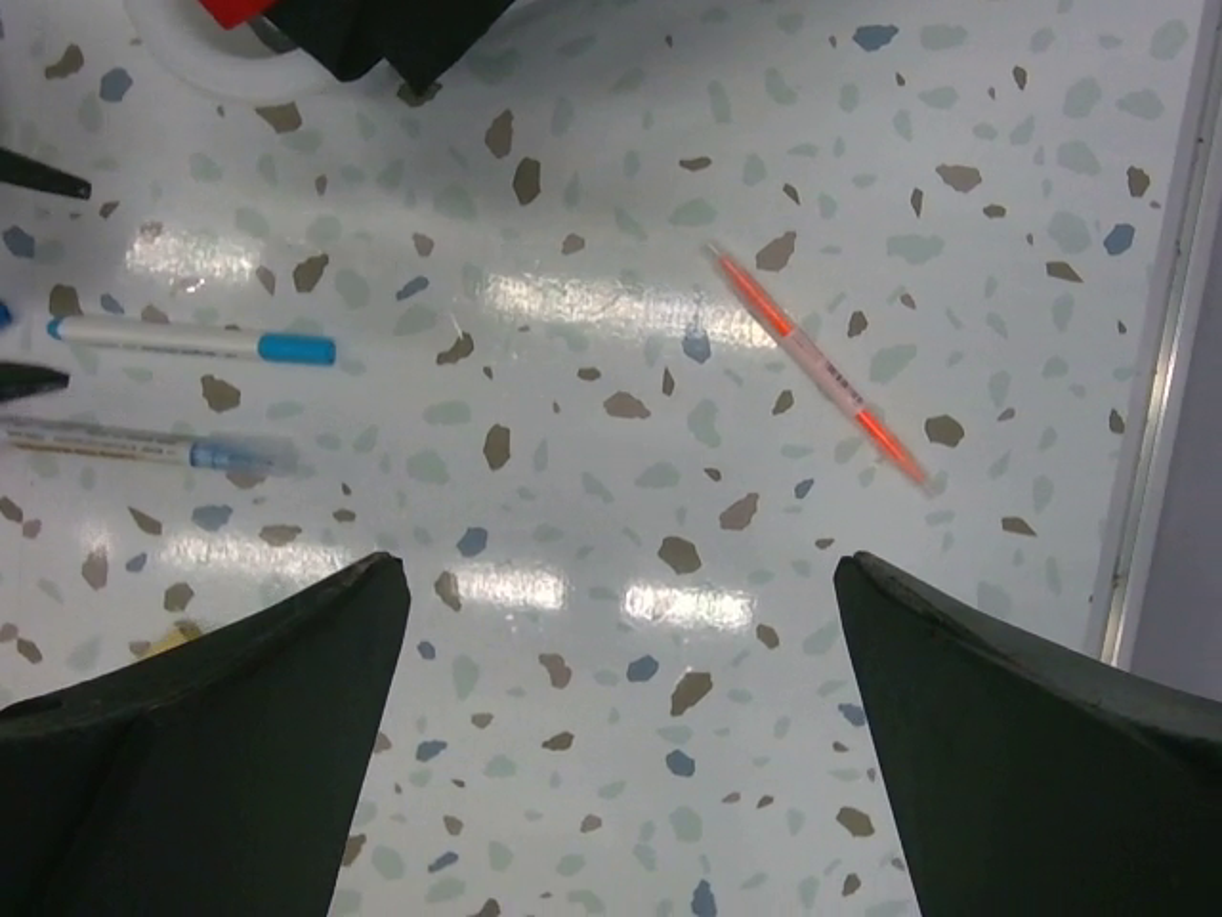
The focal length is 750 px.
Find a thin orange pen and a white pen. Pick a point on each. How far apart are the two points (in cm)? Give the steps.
Thin orange pen: at (795, 342), depth ~ 33.7 cm
White pen: at (79, 329), depth ~ 33.4 cm
Offset in the image plane ~ 32.2 cm
Depth offset = 33.7 - 33.4 = 0.3 cm
Straight-line distance = sqrt(offset in the image plane**2 + depth offset**2) = sqrt(32.2**2 + 0.3**2) = 32.2 cm
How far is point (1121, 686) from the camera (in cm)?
7.9
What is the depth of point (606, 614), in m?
0.355
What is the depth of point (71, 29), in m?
0.322
